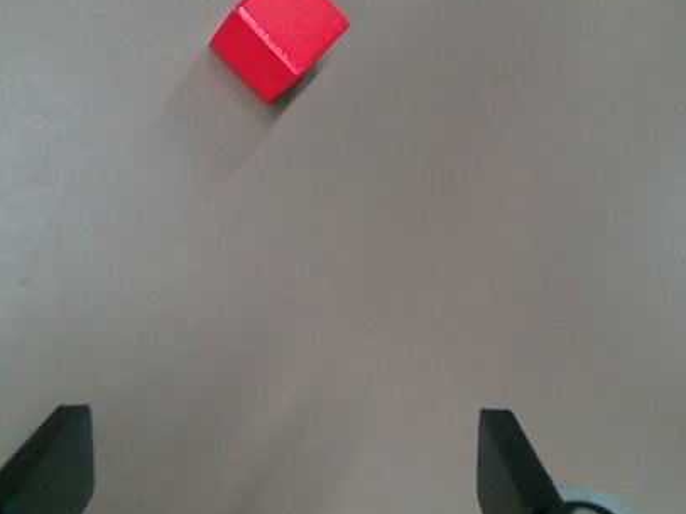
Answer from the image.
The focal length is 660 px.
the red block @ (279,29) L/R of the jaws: left
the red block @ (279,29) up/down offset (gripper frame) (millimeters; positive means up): 122
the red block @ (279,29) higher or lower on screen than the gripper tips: higher
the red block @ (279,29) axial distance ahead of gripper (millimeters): 189
